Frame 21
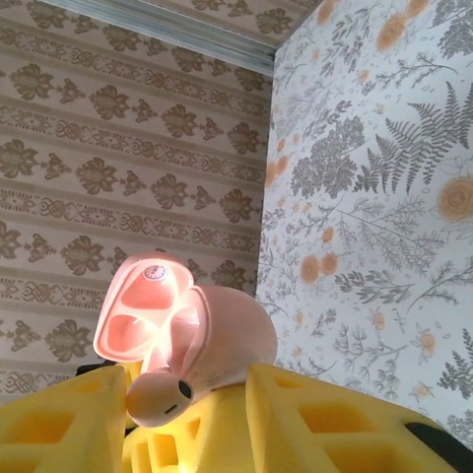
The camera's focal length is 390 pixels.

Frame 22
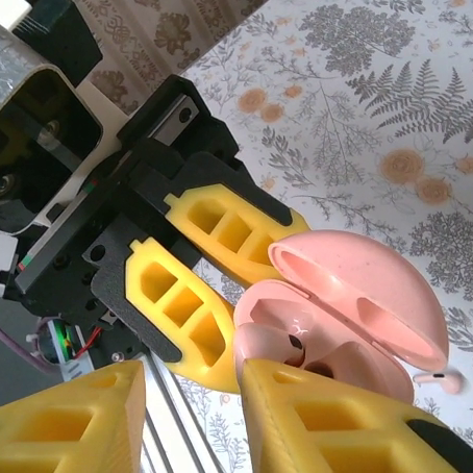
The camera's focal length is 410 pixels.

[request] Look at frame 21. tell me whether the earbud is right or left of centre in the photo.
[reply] left
